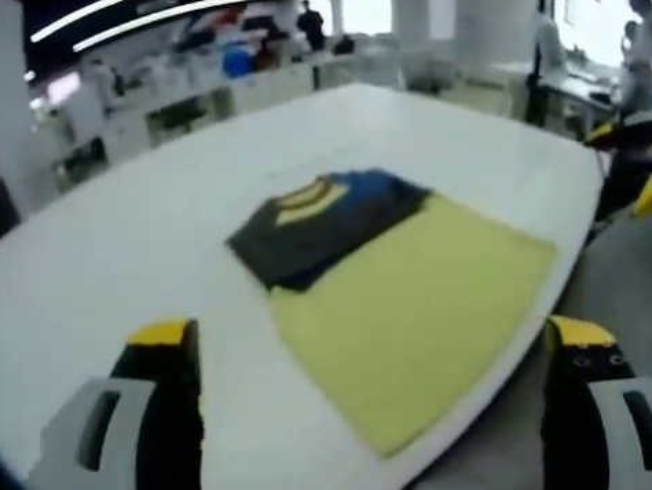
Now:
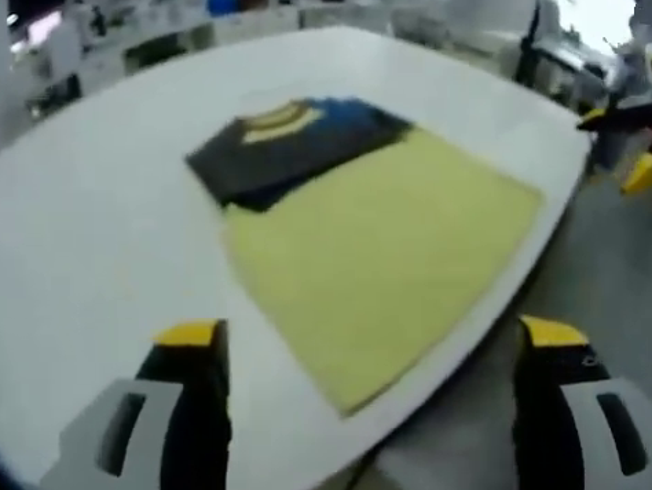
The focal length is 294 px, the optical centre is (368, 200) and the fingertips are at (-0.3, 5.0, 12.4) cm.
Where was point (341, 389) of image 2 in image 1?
[380, 437]
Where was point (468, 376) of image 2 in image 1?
[493, 415]
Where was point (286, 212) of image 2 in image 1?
[325, 291]
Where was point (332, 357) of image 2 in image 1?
[372, 411]
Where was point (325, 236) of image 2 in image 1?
[360, 311]
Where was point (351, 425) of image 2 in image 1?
[389, 465]
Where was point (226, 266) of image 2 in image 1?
[276, 342]
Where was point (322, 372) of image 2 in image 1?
[363, 424]
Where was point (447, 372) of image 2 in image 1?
[475, 413]
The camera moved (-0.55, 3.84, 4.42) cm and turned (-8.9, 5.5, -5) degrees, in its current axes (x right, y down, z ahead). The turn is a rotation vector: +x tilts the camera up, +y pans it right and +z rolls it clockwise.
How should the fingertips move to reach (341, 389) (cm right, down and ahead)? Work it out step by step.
In image 1: (380, 437)
Lens distortion: too large to triangulate
Estimated depth: about 18.3 cm
Right of the camera: about -2.0 cm
Down from the camera: about 13.9 cm
Offset = (right, down, depth) - fingertips = (-2.0, 13.9, 18.3) - (-0.3, 5.0, 12.4) = (-1.7, 8.9, 5.9) cm
Is that point where the fingertips would close? no
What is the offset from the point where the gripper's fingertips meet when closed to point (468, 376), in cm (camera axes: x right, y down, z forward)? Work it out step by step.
In image 1: (493, 415)
Lens distortion: too large to triangulate
Estimated depth: about 21.4 cm
Right of the camera: about 8.8 cm
Down from the camera: about 15.5 cm
Offset = (right, down, depth) - fingertips = (8.8, 15.5, 21.4) - (-0.3, 5.0, 12.4) = (9.1, 10.5, 9.0) cm
Is that point where the fingertips would close? no
